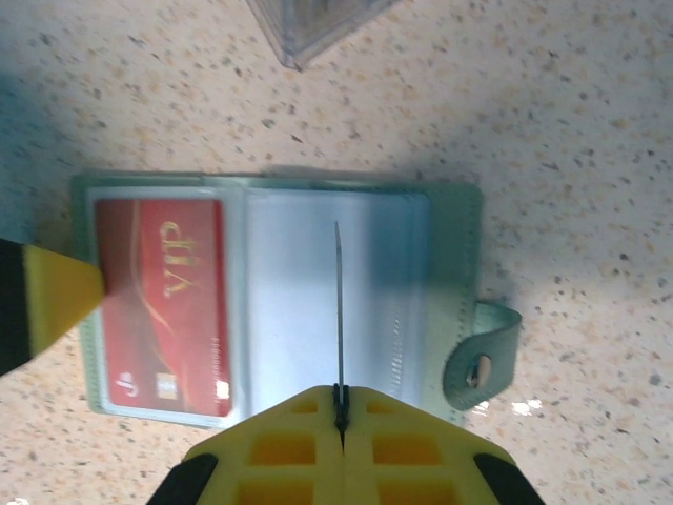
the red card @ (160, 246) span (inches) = 3.4
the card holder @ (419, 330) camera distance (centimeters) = 14.9
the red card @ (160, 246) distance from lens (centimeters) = 15.9
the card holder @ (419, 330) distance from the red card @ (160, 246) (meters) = 0.103
